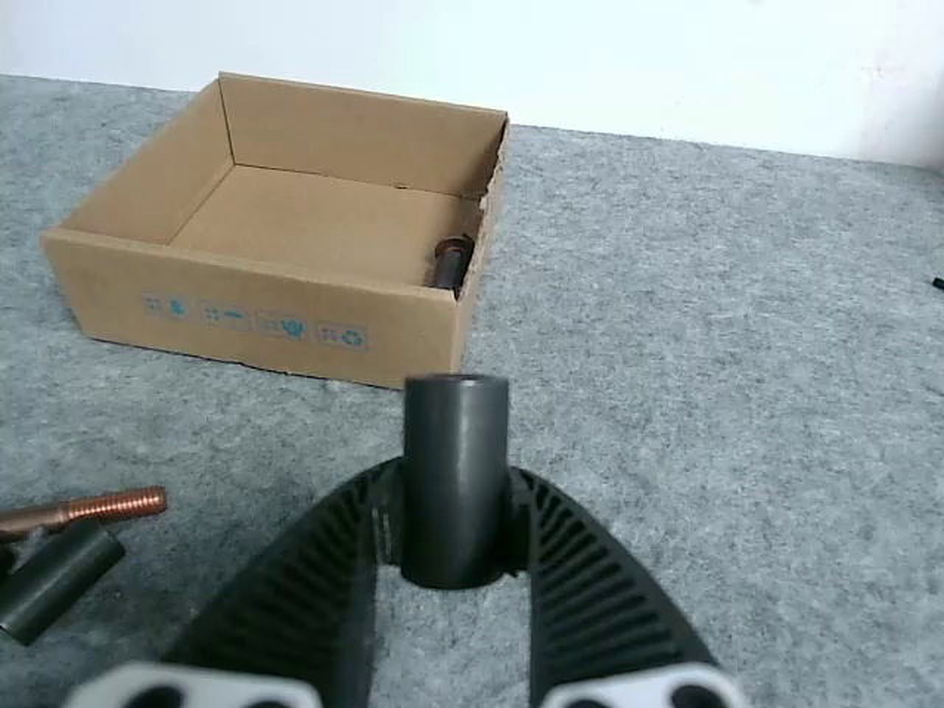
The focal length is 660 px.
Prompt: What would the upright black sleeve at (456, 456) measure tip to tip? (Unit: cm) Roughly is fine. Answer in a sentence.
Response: The span of the upright black sleeve at (456, 456) along its longest direction is 4 cm.

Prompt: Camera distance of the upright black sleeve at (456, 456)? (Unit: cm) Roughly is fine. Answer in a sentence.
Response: The depth of the upright black sleeve at (456, 456) is 12 cm.

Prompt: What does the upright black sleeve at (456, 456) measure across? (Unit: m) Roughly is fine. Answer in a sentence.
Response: The upright black sleeve at (456, 456) is approximately 0.02 m in width.

